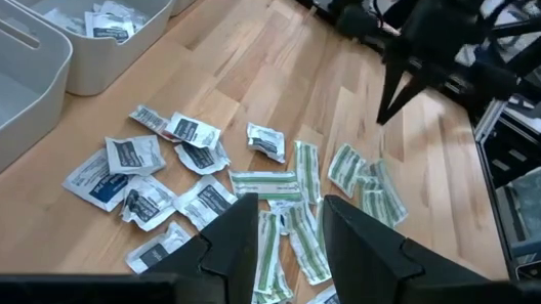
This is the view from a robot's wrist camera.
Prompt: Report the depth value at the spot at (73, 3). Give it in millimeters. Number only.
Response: 398

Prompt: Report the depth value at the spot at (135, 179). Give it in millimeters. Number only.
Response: 301

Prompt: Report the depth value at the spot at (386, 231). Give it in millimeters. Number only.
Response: 78

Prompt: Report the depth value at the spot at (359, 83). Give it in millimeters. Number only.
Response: 610

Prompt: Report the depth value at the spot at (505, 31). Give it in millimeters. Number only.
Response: 633

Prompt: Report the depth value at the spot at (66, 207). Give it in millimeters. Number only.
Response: 265

